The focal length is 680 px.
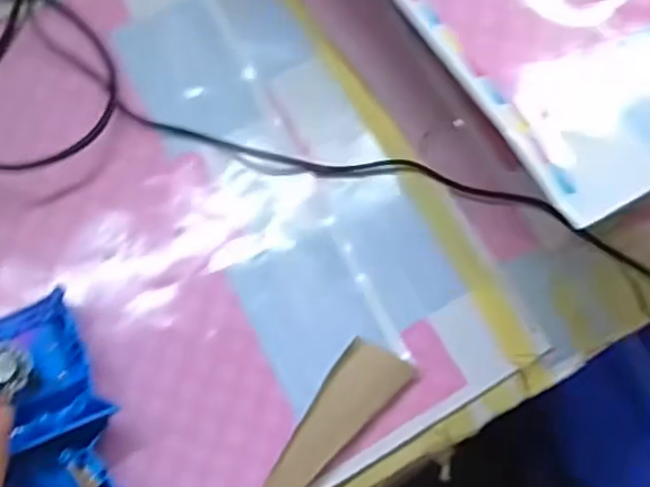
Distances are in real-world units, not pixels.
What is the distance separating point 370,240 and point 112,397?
0.601 ft

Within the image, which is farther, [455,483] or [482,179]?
[455,483]

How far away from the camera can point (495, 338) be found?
42.0cm

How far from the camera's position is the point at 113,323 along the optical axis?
1.310 ft

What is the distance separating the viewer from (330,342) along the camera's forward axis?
0.41 metres

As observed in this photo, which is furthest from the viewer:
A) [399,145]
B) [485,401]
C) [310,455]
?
[399,145]

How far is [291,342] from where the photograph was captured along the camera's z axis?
0.41m

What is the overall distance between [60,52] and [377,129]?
0.724ft

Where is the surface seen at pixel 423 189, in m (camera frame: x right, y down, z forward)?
(0.062, -0.034, 0.443)

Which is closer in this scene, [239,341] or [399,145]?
[239,341]

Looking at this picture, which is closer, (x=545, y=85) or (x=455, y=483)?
(x=545, y=85)

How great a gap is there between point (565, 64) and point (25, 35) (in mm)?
349

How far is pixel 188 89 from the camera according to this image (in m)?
0.46

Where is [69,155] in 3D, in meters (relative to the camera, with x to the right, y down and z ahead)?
(-0.166, -0.057, 0.432)

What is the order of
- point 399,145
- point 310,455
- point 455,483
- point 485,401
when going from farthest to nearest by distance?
point 455,483 → point 399,145 → point 485,401 → point 310,455

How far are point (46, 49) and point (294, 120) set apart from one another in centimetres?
17.8

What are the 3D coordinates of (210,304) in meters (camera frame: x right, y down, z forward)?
(-0.071, 0.038, 0.411)

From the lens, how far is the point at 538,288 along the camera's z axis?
17.09 inches

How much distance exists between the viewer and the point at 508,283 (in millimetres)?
433

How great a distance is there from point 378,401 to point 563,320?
133mm

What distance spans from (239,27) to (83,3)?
0.11 m

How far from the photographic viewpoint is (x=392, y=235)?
43.3 centimetres

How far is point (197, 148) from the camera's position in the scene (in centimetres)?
44.5
